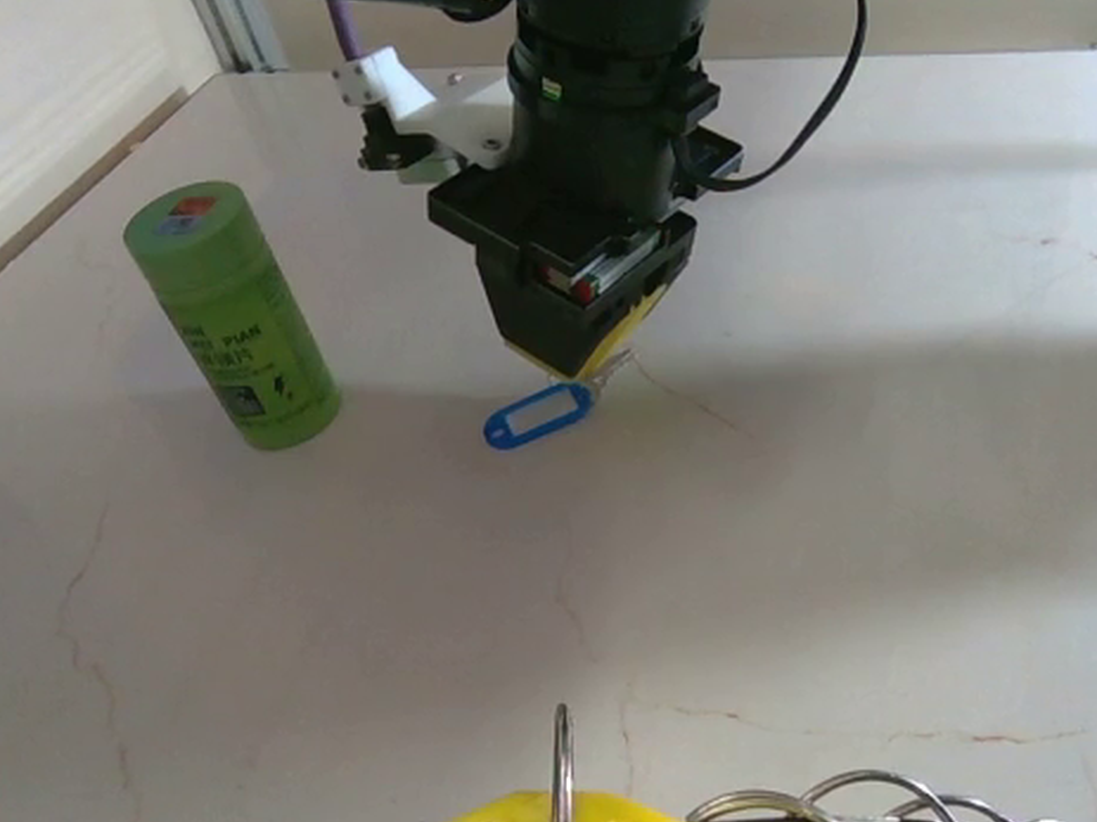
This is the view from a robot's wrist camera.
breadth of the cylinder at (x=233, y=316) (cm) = 4.8
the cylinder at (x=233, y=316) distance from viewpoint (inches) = 14.4
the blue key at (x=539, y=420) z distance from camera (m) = 0.395
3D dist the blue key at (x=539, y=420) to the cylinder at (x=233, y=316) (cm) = 13.0
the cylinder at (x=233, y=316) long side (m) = 0.115
